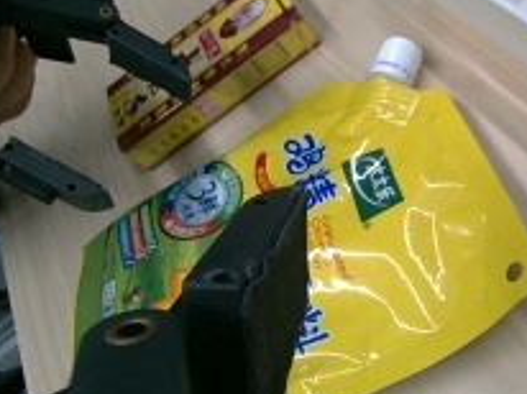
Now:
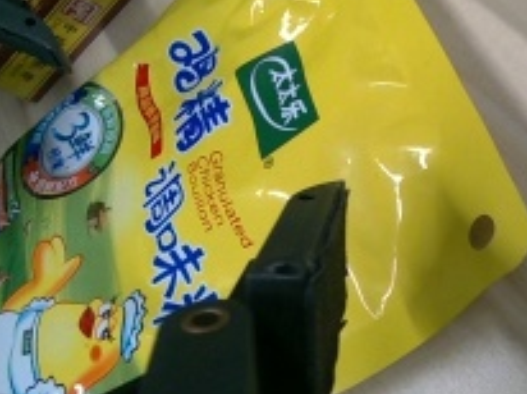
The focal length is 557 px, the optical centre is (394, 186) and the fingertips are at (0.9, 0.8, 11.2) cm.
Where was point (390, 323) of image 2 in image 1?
[447, 331]
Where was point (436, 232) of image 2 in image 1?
[483, 272]
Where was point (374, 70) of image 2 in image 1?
[442, 173]
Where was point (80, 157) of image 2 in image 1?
[208, 212]
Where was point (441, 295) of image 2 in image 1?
[481, 313]
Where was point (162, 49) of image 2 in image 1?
[278, 143]
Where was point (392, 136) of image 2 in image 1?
[454, 214]
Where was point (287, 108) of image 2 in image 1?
[380, 191]
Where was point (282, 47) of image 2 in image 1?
[375, 151]
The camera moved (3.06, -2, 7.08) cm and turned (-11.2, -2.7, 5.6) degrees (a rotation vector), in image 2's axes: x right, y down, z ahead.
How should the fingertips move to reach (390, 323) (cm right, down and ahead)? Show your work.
Match in image 1: (447, 331)
Lens distortion: small
Corrected for the turn = (447, 331) rotated by (11.2, 2.7, -5.6) degrees = (480, 213)
Disparity in y = 213 - 323 = -110 px
Pixels from centre = 213 - 186 = 27 px
Depth = (focal length · move down - pixels from centre · move ahead) / disparity = (557 · (-2) - 27 · 7.08) / (-110) = (-1114 - 191.16) / (-110) = -1305.16 / (-110) = 11.9 cm
Right of the camera = (x - centre x) · depth / focal length = (390 - 394) · 11.9 / 557 = -0.1 cm
Down from the camera = (y - centre y) · depth / focal length = (323 - 186) · 11.9 / 557 = 2.9 cm
Offset = (right, down, depth) - fingertips = (-0.1, 2.9, 11.9) - (0.9, 0.8, 11.2) = (-1.0, 2.1, 0.7) cm
Between the fingers? no
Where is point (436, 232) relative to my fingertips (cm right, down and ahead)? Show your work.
Match in image 1: (483, 272)
Lens distortion: small
Corrected for the turn = (483, 272) rotated by (11.2, 2.7, -5.6) degrees = (512, 152)
Disparity in y = 152 - 232 = -80 px
Pixels from centre = 152 - 186 = -34 px
Depth = (focal length · move down - pixels from centre · move ahead) / disparity = (557 · (-2) - (-34) · 7.08) / (-80) = (-1114 - (-240.72)) / (-80) = -873.28 / (-80) = 10.9 cm
Right of the camera = (x - centre x) · depth / focal length = (436 - 394) · 10.9 / 557 = 0.8 cm
Down from the camera = (y - centre y) · depth / focal length = (232 - 186) · 10.9 / 557 = 0.9 cm
Offset = (right, down, depth) - fingertips = (0.8, 0.9, 10.9) - (0.9, 0.8, 11.2) = (-0.1, 0.1, -0.3) cm
Between the fingers? yes
